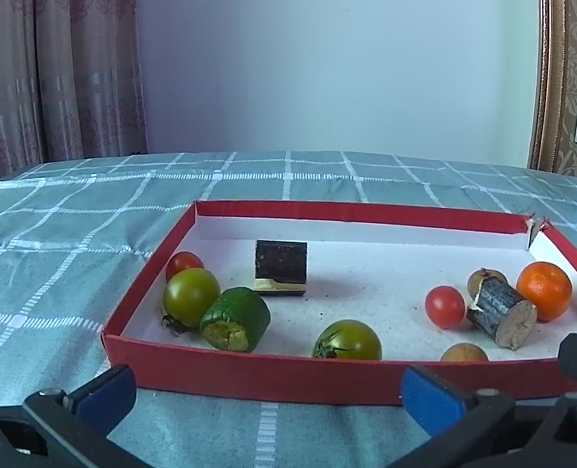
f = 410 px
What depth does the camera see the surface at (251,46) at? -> The camera is separated from the surface at (251,46) by 112.6 centimeters.
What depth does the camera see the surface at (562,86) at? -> The camera is separated from the surface at (562,86) by 81.6 centimeters.
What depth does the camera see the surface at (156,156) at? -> The camera is separated from the surface at (156,156) by 64.9 centimeters.
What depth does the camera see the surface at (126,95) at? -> The camera is separated from the surface at (126,95) by 124.0 centimeters.
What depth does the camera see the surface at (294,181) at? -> The camera is separated from the surface at (294,181) by 50.9 centimeters.
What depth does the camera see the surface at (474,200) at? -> The camera is separated from the surface at (474,200) by 47.3 centimeters.
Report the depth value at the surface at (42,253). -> The camera sees the surface at (42,253) at a depth of 31.8 centimeters.
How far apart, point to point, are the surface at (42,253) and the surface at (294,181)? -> The estimated distance from the surface at (294,181) to the surface at (42,253) is 31.0 centimeters.
